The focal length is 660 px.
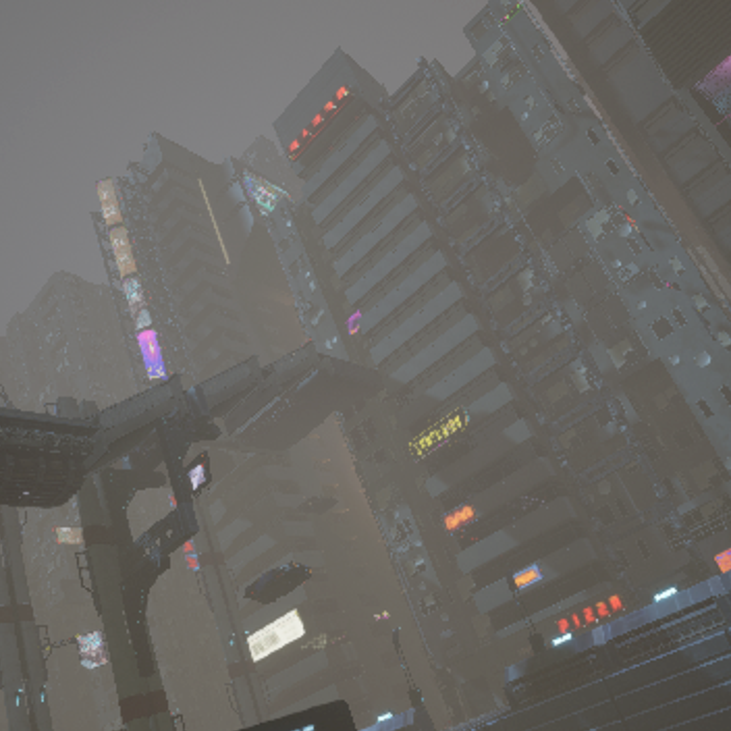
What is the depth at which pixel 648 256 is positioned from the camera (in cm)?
4433

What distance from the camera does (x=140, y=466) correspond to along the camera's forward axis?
37898 mm

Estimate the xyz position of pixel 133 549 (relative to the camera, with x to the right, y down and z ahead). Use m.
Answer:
(-11.71, 9.46, 33.60)

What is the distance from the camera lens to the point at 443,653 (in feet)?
151

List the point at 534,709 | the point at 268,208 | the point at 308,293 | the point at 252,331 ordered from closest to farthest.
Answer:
the point at 534,709 < the point at 308,293 < the point at 252,331 < the point at 268,208

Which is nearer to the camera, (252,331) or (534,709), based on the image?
(534,709)

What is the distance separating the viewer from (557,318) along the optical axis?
148ft

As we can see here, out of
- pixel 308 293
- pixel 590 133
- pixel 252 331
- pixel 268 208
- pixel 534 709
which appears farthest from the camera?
pixel 268 208

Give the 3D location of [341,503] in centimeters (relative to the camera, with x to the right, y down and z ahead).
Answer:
(-240, 1448, 6760)

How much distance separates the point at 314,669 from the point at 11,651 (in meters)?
24.4

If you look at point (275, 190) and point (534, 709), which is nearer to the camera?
point (534, 709)

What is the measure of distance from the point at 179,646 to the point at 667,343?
64.8 m

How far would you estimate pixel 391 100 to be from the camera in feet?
196

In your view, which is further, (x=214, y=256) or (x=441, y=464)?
(x=214, y=256)

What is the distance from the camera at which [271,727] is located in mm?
20150

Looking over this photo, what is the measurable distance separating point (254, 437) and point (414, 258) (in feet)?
62.9

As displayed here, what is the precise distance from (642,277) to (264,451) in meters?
32.5

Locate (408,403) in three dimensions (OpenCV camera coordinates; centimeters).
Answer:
(336, 317, 5120)

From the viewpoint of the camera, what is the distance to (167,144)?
3362 inches

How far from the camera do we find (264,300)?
80.5 meters

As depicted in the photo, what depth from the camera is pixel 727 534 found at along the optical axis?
37311 millimetres

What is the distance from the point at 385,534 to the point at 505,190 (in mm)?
28088

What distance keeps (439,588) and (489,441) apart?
1182cm
